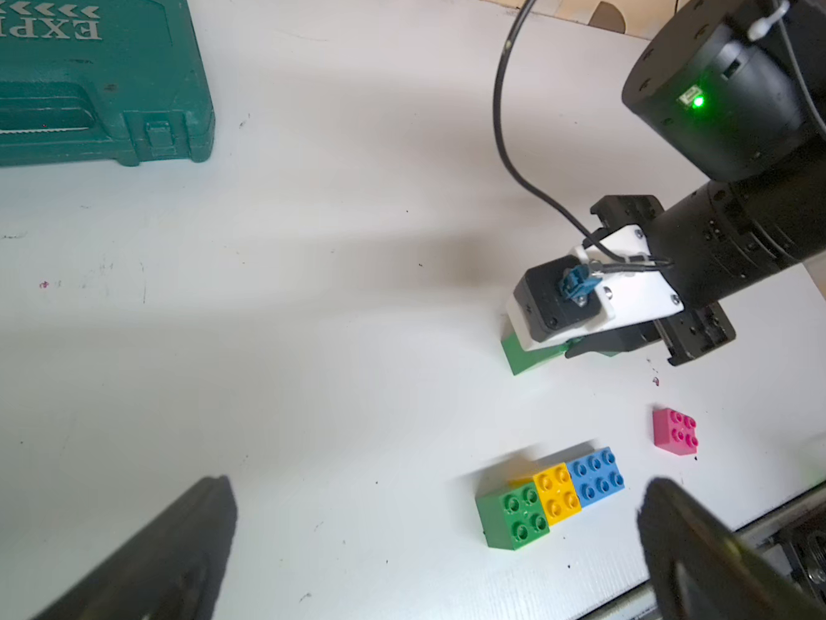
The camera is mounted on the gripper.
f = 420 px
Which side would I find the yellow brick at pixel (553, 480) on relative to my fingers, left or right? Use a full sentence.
In this image, the yellow brick at pixel (553, 480) sits on the gripper's right.

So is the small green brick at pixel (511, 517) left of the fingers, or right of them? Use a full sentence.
Horizontally, the small green brick at pixel (511, 517) is offset from the gripper to the right.

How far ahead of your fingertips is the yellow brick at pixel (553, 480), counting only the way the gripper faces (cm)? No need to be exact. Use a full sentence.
Ignoring sideways offset, the yellow brick at pixel (553, 480) is ahead of the fingertips along the approach axis by 14 centimeters.

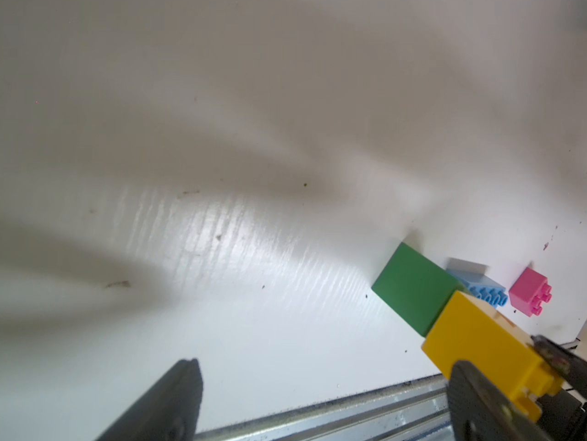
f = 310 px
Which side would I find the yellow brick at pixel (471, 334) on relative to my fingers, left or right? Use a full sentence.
In this image, the yellow brick at pixel (471, 334) sits on the gripper's right.

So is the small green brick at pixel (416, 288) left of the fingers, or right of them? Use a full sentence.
Horizontally, the small green brick at pixel (416, 288) is offset from the gripper to the right.

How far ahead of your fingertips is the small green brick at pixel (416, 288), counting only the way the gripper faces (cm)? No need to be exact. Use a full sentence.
Ignoring sideways offset, the small green brick at pixel (416, 288) is ahead of the fingertips along the approach axis by 6 centimeters.

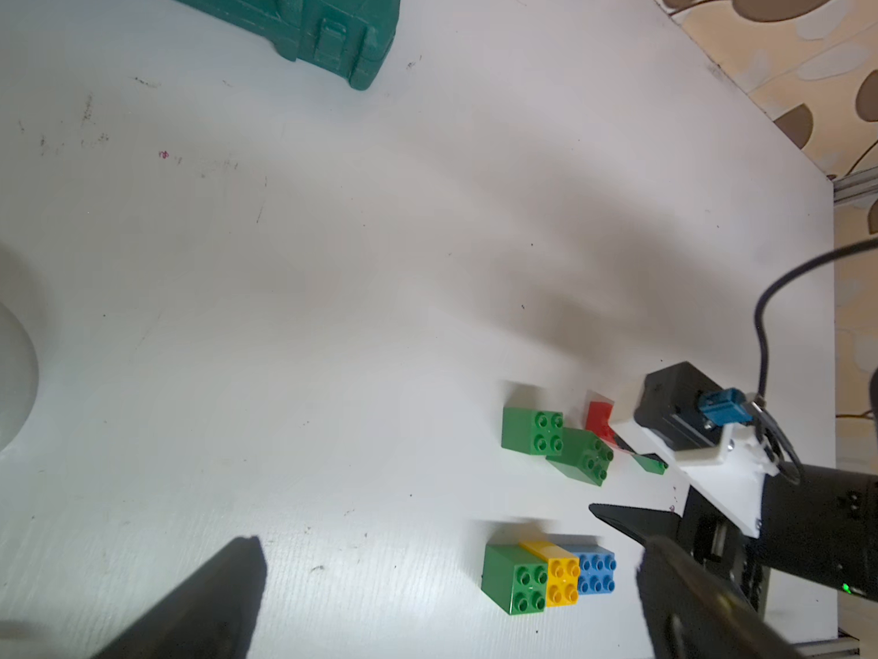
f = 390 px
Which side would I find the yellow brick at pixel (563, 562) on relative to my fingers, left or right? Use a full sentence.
In this image, the yellow brick at pixel (563, 562) sits on the gripper's right.

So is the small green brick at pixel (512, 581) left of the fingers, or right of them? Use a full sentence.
Horizontally, the small green brick at pixel (512, 581) is offset from the gripper to the right.

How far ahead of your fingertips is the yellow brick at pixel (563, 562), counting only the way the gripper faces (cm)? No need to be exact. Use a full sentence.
Ignoring sideways offset, the yellow brick at pixel (563, 562) is ahead of the fingertips along the approach axis by 13 centimeters.

